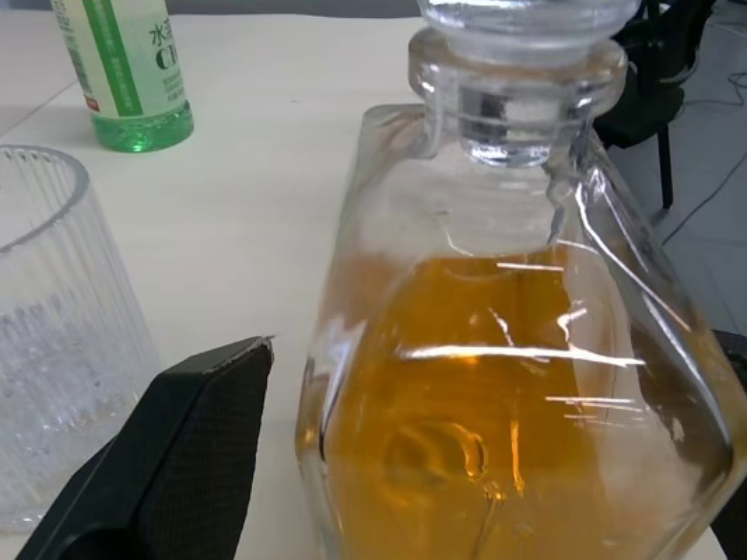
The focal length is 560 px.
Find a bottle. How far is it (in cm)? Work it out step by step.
Position in the image: (109, 10)
Opposite edges: (73, 61), (172, 38)
Size in pixels = sqrt((172 - 73)**2 + (61 - 38)**2) = 102 px
True size ~ 6.0 cm
Distance = focal length * true size / size in pixels = 560 * 6.0 / 102 = 32.9 cm
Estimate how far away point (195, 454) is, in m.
0.068
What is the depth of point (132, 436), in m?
0.065
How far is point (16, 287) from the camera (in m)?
0.123
